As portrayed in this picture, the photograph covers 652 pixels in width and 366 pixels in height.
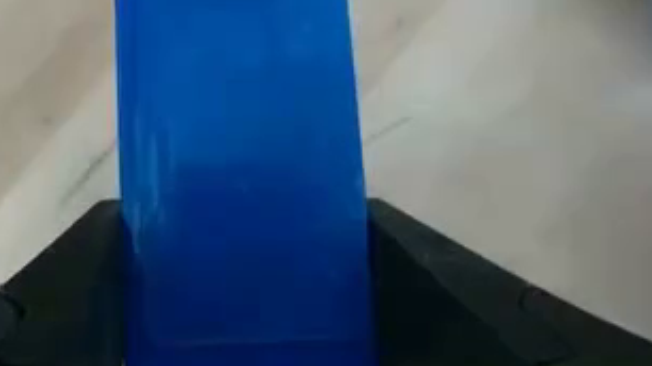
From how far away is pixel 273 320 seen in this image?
90mm

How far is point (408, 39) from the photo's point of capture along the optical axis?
146 millimetres

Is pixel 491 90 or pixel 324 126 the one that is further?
pixel 491 90

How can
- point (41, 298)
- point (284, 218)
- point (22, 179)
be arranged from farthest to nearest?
point (22, 179), point (284, 218), point (41, 298)

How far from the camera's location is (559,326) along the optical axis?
0.07m

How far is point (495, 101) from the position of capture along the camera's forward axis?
0.15 meters

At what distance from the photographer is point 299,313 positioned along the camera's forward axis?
90mm

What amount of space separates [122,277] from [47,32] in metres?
0.08

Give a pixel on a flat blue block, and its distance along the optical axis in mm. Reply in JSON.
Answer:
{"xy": [243, 147], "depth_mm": 91}

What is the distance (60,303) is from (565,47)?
115mm

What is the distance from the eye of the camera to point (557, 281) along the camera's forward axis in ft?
0.47

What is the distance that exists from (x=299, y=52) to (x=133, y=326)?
0.138ft

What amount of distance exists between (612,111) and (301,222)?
0.08m

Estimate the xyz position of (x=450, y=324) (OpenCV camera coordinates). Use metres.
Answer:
(0.013, 0.015, 0.079)

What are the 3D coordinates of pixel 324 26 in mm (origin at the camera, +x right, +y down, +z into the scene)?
(0, -21, 94)

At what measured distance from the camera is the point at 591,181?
146 millimetres

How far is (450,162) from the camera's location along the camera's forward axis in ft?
0.47

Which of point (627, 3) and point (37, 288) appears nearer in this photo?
point (37, 288)
